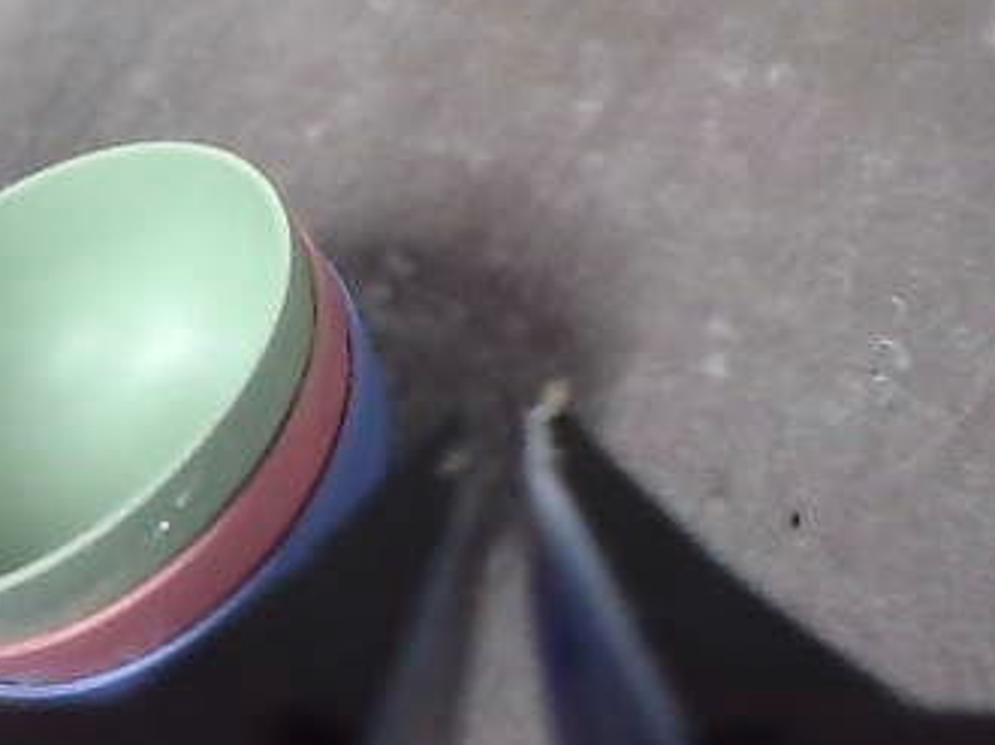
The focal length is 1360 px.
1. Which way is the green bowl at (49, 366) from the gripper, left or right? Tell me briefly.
Left, that's it.
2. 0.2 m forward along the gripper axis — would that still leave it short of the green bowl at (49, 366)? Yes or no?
yes
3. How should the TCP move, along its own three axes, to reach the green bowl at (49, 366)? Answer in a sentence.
Go 0.144 m left, 0.140 m down and 0.267 m forward.
